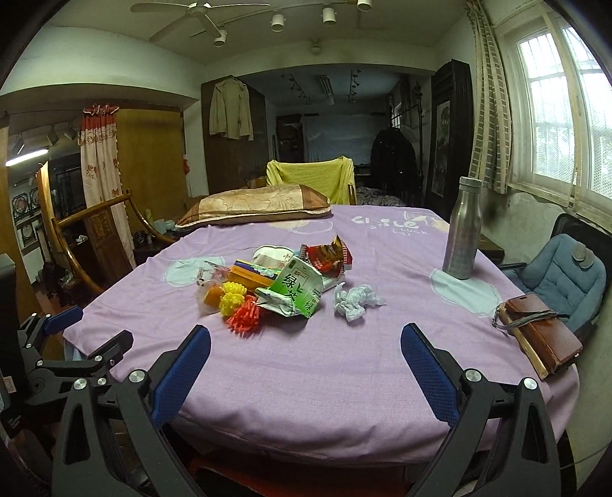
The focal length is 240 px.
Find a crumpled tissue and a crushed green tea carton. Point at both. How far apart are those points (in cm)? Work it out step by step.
Crumpled tissue: at (354, 300), depth ≈ 34.8 cm
Crushed green tea carton: at (297, 289), depth ≈ 37.4 cm
Difference across the image ≈ 8.9 cm
Depth difference = 37.4 - 34.8 = 2.6 cm
Straight-line distance = √(difference across the image² + depth difference²) = √(8.9² + 2.6²) = 9.3 cm
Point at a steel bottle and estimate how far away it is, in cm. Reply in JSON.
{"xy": [463, 229], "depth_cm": 39.7}
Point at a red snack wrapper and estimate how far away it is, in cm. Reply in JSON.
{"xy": [329, 256], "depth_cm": 42.4}
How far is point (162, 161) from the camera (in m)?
2.016
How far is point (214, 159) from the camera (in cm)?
240.8
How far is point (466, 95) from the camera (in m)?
1.189
